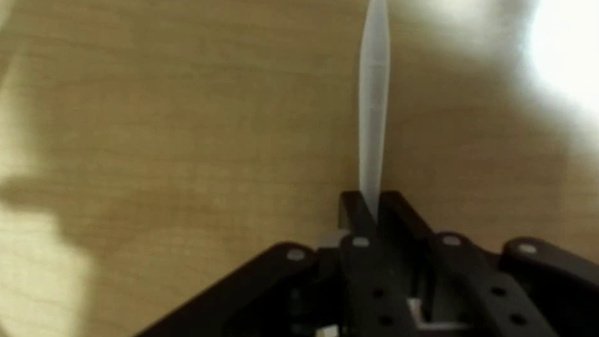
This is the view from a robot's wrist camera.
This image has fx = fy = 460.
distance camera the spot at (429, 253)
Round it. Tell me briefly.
12 centimetres or so.
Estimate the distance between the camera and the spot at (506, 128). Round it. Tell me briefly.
16 centimetres.
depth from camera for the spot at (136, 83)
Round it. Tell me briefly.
Its depth is about 18 centimetres.
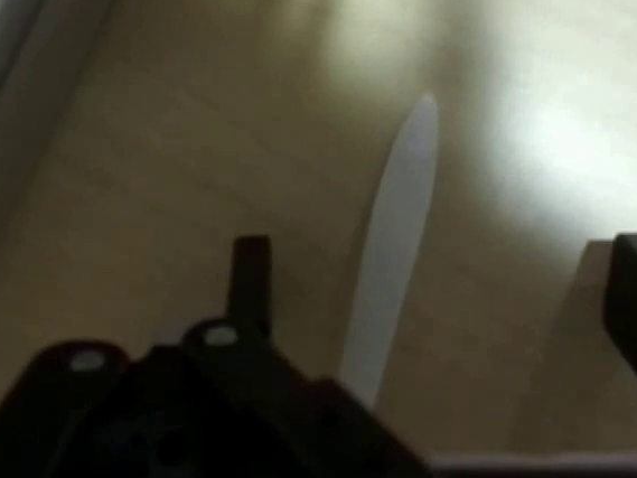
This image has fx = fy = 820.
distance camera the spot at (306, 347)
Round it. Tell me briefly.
18 centimetres or so.
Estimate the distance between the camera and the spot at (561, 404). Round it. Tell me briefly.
18 centimetres.
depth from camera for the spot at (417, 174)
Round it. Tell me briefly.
Its depth is about 18 centimetres.
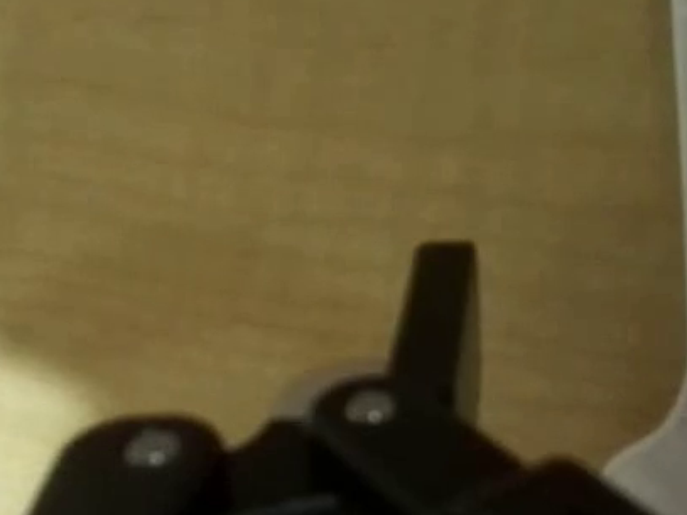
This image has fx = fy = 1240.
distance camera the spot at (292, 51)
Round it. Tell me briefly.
19 centimetres or so.
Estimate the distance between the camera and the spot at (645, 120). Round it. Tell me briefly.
17 centimetres.
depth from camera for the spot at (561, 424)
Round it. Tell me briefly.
Its depth is about 18 centimetres.
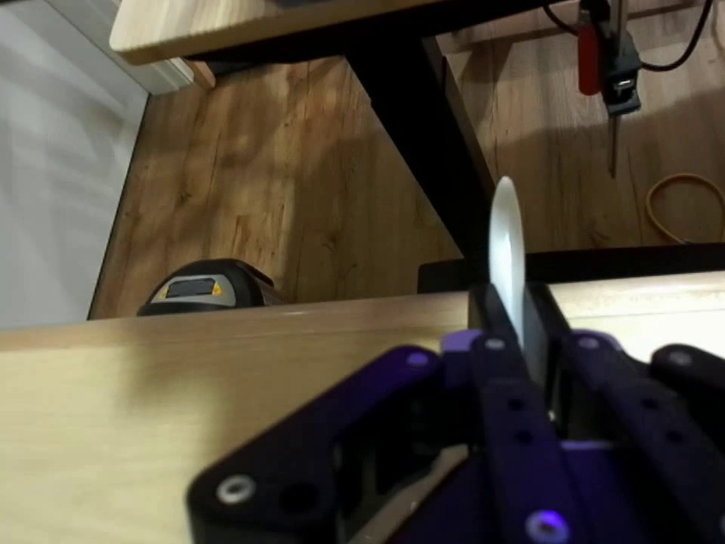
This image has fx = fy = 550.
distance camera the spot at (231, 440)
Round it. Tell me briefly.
35 centimetres or so.
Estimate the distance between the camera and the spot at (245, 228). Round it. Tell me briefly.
146 centimetres.
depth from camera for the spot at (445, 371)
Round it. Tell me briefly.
Its depth is about 12 centimetres.
